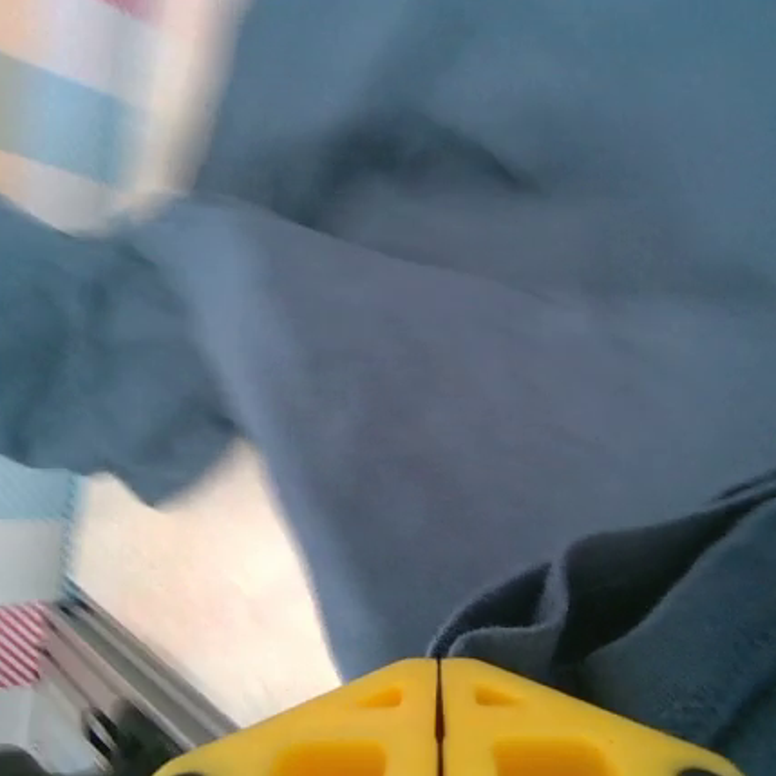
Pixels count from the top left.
In this image, the t-shirt located at x=581, y=263 sits on the gripper's right.
In the pointing direction, the distance still to close between the jaws and the t-shirt located at x=581, y=263 is 22.5 centimeters.
